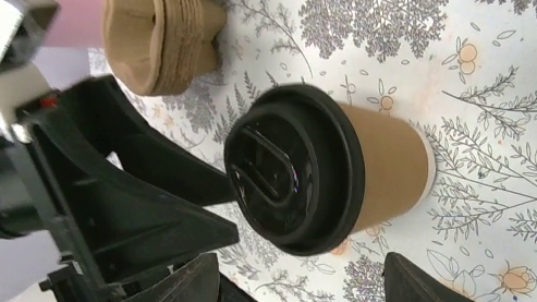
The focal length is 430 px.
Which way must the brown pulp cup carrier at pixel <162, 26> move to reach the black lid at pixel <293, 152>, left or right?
right
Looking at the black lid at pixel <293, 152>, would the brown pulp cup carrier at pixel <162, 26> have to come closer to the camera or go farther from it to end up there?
closer
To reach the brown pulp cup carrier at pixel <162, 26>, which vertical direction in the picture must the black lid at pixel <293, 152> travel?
up
